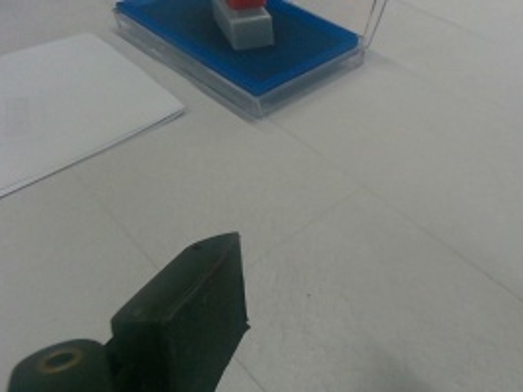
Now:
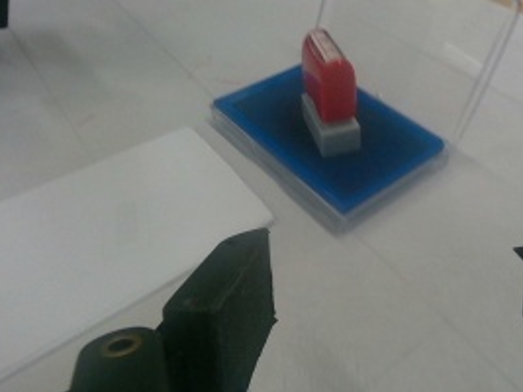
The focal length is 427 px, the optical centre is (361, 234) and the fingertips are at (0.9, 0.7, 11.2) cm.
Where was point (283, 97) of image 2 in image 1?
[193, 4]
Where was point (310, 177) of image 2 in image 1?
[222, 67]
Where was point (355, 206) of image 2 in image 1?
[269, 90]
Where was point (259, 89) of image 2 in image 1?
out of view
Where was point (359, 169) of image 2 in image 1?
[272, 58]
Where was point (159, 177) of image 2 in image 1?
[57, 75]
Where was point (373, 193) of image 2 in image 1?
[286, 77]
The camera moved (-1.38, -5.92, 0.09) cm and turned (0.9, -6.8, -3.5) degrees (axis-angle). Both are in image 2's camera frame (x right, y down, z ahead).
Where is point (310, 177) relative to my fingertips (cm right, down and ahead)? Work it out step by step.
Match in image 1: (222, 67)
Lens distortion: small
Corrected for the turn = (222, 67) rotated by (-0.9, 6.8, 3.5) degrees = (287, 73)
Parallax in y = 73 − 177 = -104 px
Pixels from centre = 73 − 234 = -161 px
Depth = (focal length × move down − pixels from centre × move ahead) / parallax = (427 × (-5.92) − (-161) × 0.09) / (-104) = (-2527.84 − (-14.49)) / (-104) = -2513.35 / (-104) = 24.2 cm
Right of the camera = (x − centre x) × depth / focal length = (310 − 361) × 24.2 / 427 = -2.9 cm
Down from the camera = (y − centre y) × depth / focal length = (177 − 234) × 24.2 / 427 = -3.2 cm
Offset = (right, down, depth) − fingertips = (-2.9, -3.2, 24.2) − (0.9, 0.7, 11.2) = (-3.8, -3.9, 13.0) cm
Between the fingers? no
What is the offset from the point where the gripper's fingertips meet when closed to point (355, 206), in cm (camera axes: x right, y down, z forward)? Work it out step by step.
Match in image 1: (269, 90)
Lens distortion: small
Corrected for the turn = (269, 90) rotated by (-0.9, 6.8, 3.5) degrees = (330, 96)
Parallax in y = 96 − 206 = -110 px
Pixels from centre = 96 − 234 = -138 px
Depth = (focal length × move down − pixels from centre × move ahead) / parallax = (427 × (-5.92) − (-138) × 0.09) / (-110) = (-2527.84 − (-12.42)) / (-110) = -2515.42 / (-110) = 22.9 cm
Right of the camera = (x − centre x) × depth / focal length = (355 − 361) × 22.9 / 427 = -0.3 cm
Down from the camera = (y − centre y) × depth / focal length = (206 − 234) × 22.9 / 427 = -1.5 cm
Offset = (right, down, depth) − fingertips = (-0.3, -1.5, 22.9) − (0.9, 0.7, 11.2) = (-1.2, -2.2, 11.7) cm
Between the fingers? no
